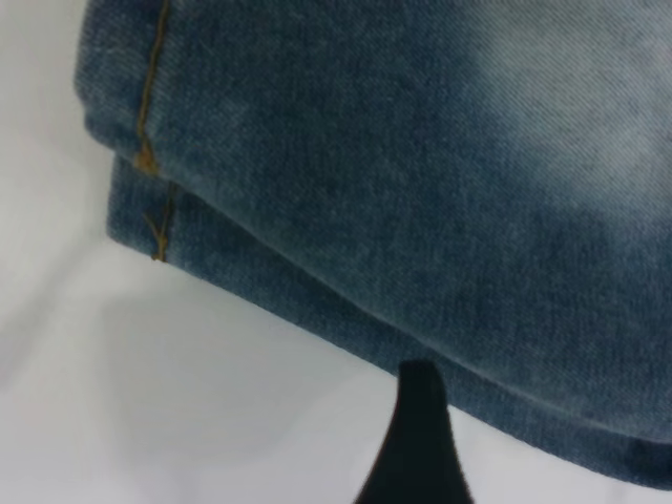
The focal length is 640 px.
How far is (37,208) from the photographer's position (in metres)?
0.178

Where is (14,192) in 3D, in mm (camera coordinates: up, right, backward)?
(18, -89, -177)

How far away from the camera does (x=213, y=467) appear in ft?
0.624

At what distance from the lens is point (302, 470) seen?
0.621 ft

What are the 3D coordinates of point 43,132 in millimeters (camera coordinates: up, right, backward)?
(34, -80, -175)

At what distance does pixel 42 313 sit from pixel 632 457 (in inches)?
6.83

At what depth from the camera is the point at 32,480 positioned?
0.191 meters

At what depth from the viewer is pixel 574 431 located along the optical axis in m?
0.186

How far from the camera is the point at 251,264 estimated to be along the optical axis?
0.548 ft

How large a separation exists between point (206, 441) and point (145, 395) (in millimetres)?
22

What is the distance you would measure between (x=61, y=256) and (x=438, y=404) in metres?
0.122

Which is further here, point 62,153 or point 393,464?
point 62,153

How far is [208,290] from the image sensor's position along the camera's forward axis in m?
0.181

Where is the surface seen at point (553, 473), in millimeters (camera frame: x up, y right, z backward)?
(-62, 61, -188)

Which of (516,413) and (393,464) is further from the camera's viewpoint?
(516,413)

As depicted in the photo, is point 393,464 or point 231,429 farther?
point 231,429

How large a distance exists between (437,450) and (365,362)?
91 mm

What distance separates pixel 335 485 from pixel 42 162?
0.402 ft

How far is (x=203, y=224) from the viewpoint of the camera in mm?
164

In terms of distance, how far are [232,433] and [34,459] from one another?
5.9 cm

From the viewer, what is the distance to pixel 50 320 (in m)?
0.183
